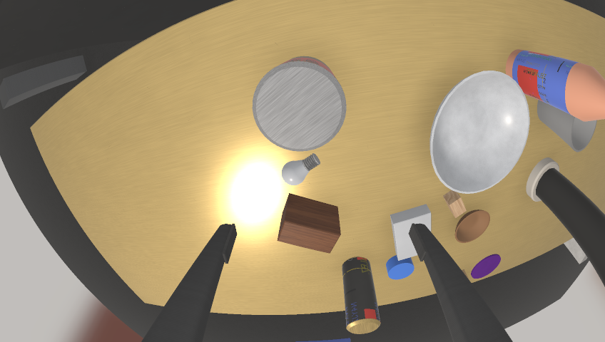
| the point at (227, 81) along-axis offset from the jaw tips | 20.6 cm. |
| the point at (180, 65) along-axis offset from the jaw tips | 20.8 cm. |
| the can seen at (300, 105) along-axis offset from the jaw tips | 9.3 cm. |
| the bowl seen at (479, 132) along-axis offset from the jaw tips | 19.1 cm. |
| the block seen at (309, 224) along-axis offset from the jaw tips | 14.6 cm. |
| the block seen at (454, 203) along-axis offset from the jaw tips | 17.0 cm. |
